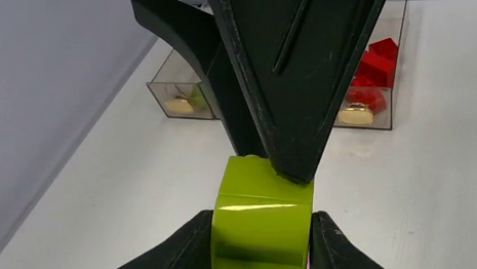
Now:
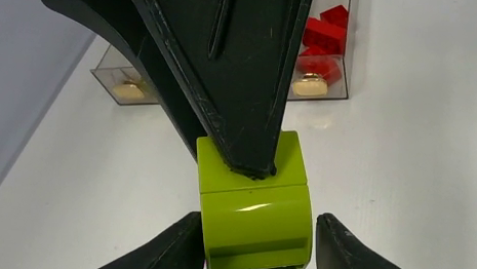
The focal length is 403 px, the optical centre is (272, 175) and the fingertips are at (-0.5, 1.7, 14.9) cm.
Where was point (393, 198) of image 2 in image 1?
[431, 232]
